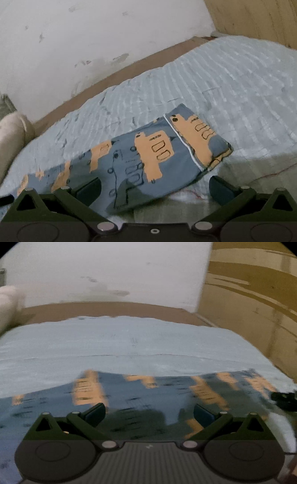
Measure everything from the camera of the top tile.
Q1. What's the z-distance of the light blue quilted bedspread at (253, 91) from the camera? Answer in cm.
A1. 20.8 centimetres

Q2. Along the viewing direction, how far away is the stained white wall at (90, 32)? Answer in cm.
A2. 118.9 centimetres

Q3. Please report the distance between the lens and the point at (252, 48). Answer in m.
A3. 0.318 metres

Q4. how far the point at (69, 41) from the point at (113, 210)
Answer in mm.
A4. 1480 millimetres

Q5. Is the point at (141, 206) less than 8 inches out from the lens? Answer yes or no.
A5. Yes

